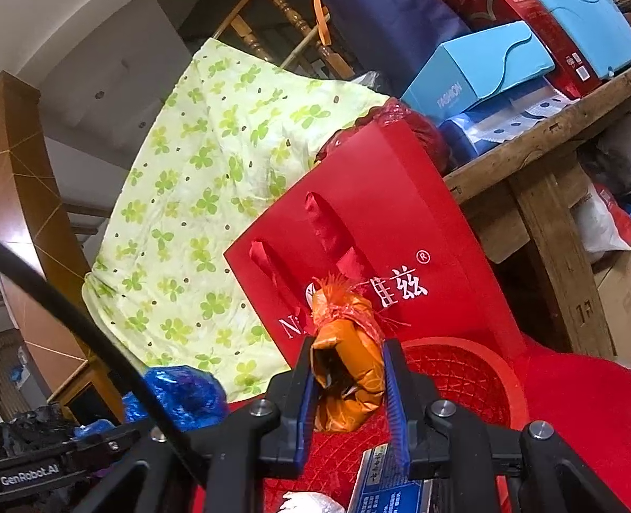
Query: Is the separation between the spot at (257, 70) and the camera under 200 centimetres?
Result: yes
Query: How big is the depth gap between the spot at (440, 32) and the spot at (150, 466)?
Result: about 46 centimetres
Query: Of the spot at (335, 87) and the spot at (206, 85), which is a longer way from the camera?
Result: the spot at (206, 85)
Query: The spot at (98, 131) is how far from the camera?
Result: about 262 centimetres
Query: What's the range from the camera to the spot at (521, 210)?
Result: about 42 centimetres
